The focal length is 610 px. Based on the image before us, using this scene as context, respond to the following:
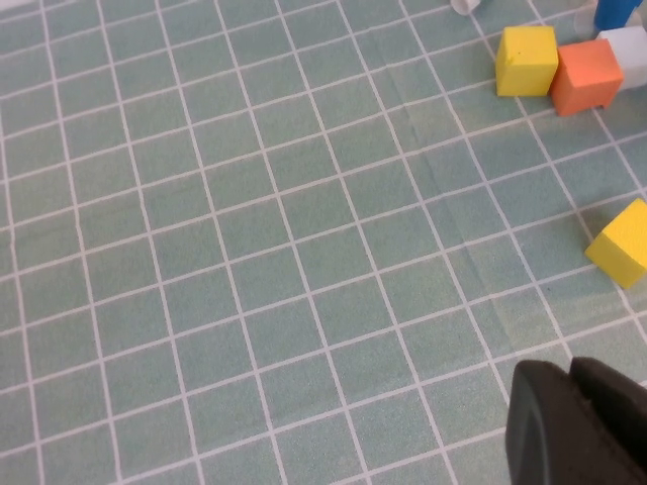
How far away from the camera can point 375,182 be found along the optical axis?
458 mm

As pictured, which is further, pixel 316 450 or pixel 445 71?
pixel 445 71

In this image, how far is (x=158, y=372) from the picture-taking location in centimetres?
41.5

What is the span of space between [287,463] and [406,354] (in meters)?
0.102

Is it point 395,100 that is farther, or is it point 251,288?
point 395,100

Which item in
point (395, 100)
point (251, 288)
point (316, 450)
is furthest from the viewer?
point (395, 100)

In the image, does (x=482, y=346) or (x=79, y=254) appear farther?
(x=79, y=254)

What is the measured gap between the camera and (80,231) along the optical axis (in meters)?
0.464

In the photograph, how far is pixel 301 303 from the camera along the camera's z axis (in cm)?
42.6

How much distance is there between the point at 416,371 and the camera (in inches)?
15.75

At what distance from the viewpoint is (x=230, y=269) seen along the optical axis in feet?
1.448

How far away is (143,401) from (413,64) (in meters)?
0.327

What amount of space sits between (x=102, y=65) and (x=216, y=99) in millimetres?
110

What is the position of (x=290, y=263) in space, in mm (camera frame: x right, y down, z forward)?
(-24, 11, 439)

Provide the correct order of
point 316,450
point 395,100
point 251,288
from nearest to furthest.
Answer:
point 316,450 < point 251,288 < point 395,100

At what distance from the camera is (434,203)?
44.6 centimetres

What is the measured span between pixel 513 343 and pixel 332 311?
0.120 metres

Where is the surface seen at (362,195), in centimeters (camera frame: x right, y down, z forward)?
(2.8, -3.9, 45.5)

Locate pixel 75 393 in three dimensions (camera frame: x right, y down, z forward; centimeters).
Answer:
(-16.6, 9.7, 41.3)

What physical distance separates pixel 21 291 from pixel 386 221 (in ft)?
0.879

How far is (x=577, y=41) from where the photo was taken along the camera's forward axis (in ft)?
1.594

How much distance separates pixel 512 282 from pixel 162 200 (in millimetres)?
263

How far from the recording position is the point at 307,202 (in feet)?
1.501
